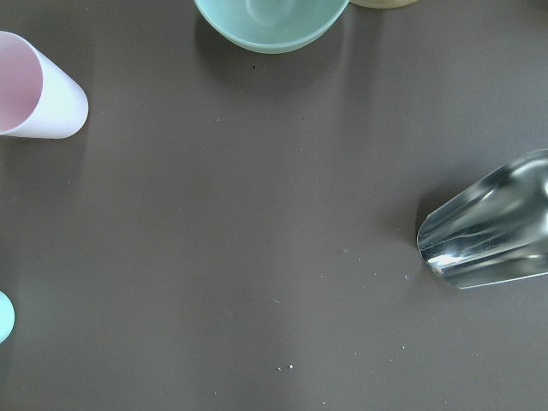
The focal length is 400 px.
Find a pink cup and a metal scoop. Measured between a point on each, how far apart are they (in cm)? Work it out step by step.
Pink cup: pixel (33, 91), depth ≈ 36.5 cm
Metal scoop: pixel (493, 224), depth ≈ 33.4 cm
Gap across the image ≈ 42.5 cm
Depth gap = 36.5 - 33.4 = 3.1 cm
Total distance = √(gap across the image² + depth gap²) = √(42.5² + 3.1²) = 42.6 cm
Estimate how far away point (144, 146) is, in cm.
37.0
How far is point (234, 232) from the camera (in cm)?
36.5
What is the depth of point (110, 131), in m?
0.372
